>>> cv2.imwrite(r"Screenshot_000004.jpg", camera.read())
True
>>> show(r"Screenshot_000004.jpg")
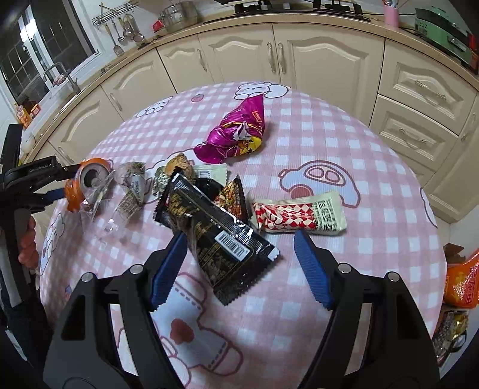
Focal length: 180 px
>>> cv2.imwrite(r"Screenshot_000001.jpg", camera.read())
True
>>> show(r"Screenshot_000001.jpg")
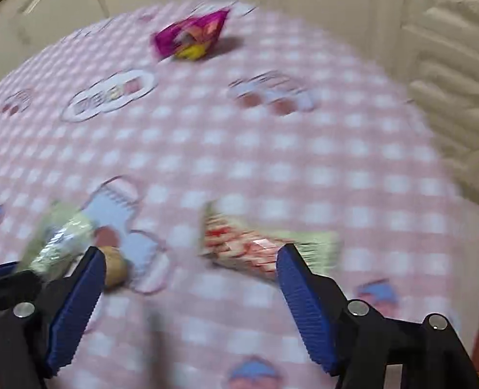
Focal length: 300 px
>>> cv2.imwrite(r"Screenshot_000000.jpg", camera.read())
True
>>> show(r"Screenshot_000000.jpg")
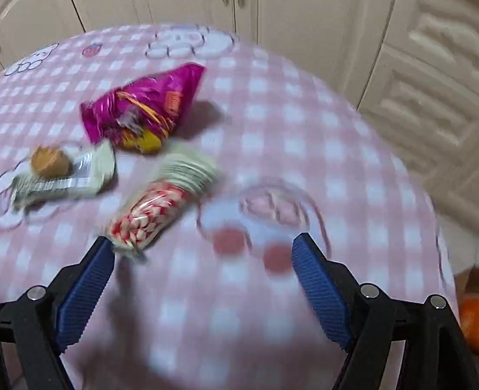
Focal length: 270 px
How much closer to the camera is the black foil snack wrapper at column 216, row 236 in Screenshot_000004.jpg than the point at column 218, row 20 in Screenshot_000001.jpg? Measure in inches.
4.7

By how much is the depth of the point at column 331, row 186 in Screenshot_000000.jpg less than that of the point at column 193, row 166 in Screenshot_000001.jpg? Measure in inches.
1.9

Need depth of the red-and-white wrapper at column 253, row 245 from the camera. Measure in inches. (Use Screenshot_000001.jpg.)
5.7

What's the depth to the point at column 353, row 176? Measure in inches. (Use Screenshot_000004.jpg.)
5.3

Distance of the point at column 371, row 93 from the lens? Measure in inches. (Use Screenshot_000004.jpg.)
18.8

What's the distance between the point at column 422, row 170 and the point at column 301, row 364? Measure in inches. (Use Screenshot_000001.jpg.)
5.1

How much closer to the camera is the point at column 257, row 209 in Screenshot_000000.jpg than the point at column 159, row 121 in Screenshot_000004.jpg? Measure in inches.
4.9

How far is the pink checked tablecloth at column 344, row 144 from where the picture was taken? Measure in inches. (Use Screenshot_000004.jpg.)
6.1

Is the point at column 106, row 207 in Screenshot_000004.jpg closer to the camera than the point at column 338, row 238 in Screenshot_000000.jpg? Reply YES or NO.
NO

